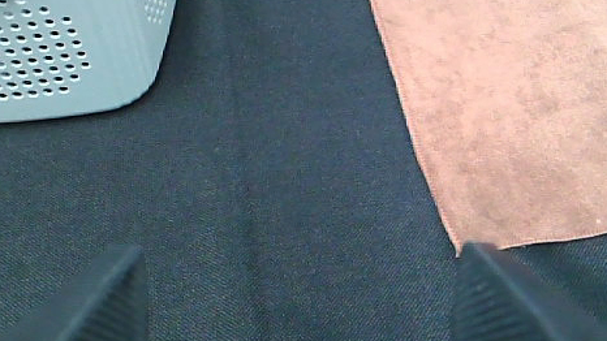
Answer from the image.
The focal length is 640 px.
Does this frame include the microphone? no
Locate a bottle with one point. This photo doesn't show any bottle.
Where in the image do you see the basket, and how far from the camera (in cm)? [29, 8], 38 cm
